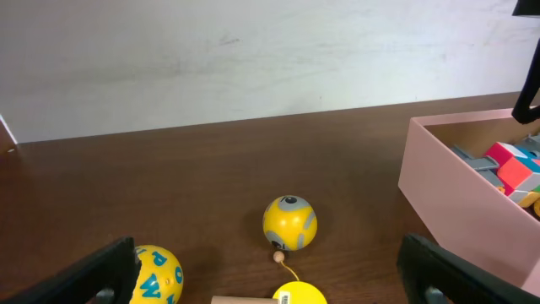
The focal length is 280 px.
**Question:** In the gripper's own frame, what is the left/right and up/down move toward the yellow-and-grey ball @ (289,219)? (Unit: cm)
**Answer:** right by 1.8 centimetres, then down by 10.4 centimetres

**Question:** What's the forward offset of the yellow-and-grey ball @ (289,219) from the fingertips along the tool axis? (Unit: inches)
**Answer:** 5.6 inches

